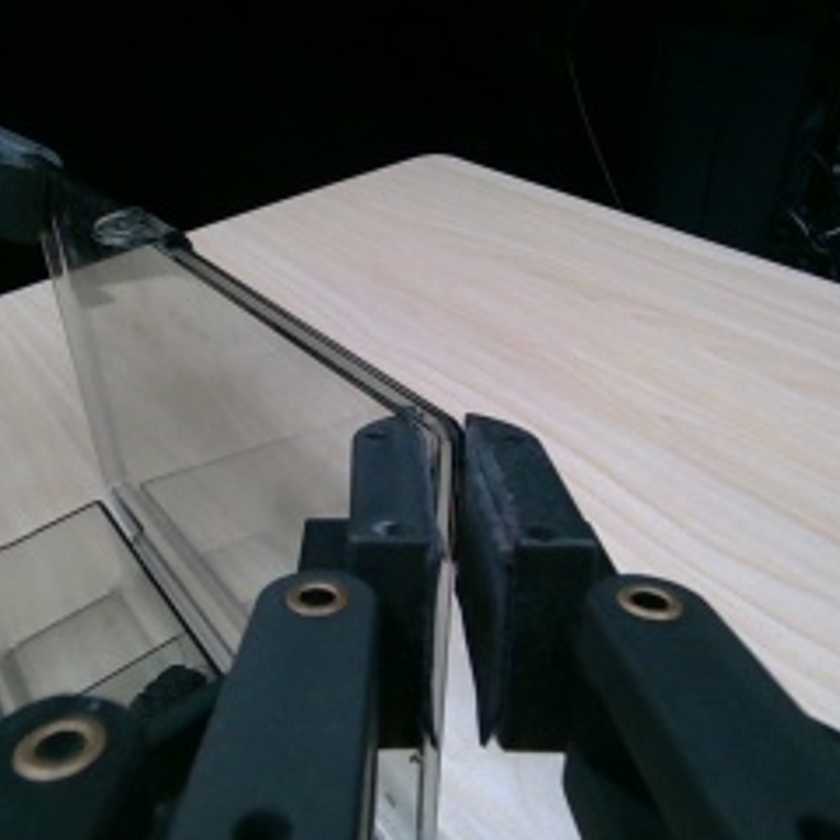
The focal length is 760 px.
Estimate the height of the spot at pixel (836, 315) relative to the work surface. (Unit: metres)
0.000 m
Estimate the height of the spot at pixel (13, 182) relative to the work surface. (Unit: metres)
0.162 m
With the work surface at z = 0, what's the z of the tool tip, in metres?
0.155 m
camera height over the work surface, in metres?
0.229 m
